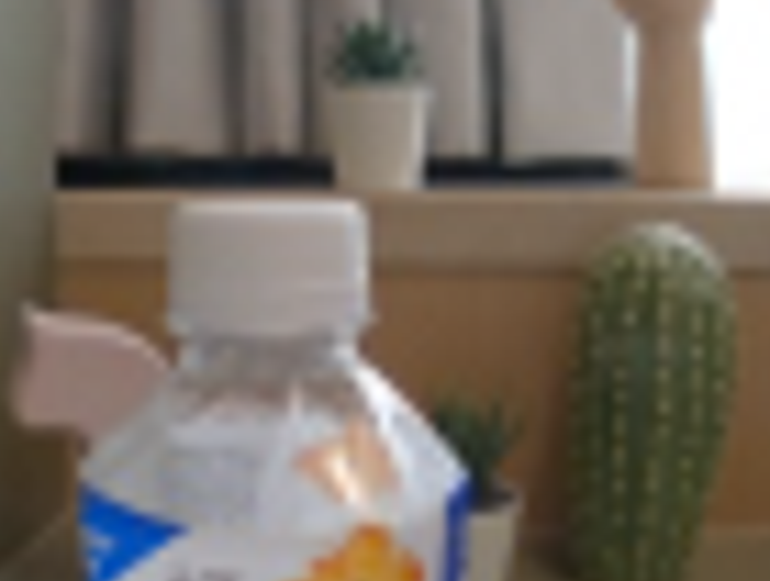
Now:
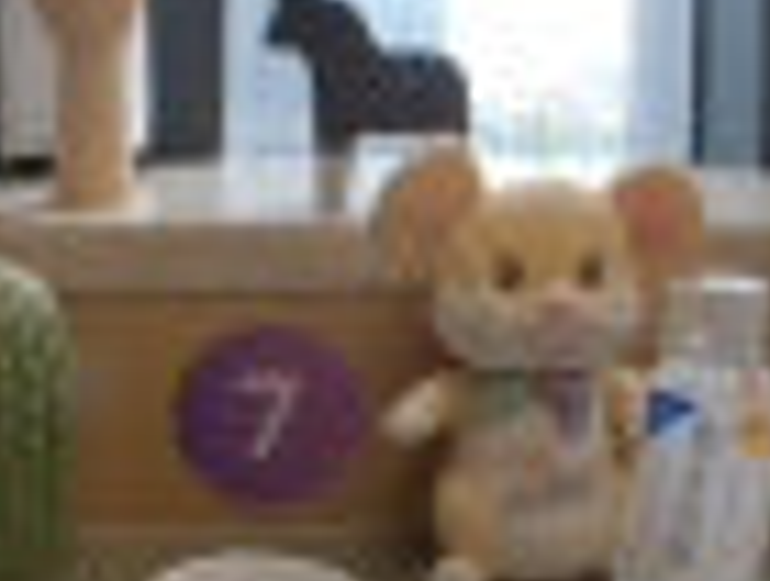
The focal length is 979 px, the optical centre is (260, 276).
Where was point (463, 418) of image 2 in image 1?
out of view
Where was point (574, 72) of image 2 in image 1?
out of view
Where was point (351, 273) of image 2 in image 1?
out of view
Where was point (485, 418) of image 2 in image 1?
out of view
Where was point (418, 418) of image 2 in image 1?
out of view
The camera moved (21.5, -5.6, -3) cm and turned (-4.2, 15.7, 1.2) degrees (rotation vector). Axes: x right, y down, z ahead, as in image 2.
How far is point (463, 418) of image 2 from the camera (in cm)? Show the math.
Match in image 1: out of view, so can't triangulate
Estimated depth ≈ 54.6 cm
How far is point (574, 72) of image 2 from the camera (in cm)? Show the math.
Match in image 1: out of view, so can't triangulate
Estimated depth ≈ 123.9 cm
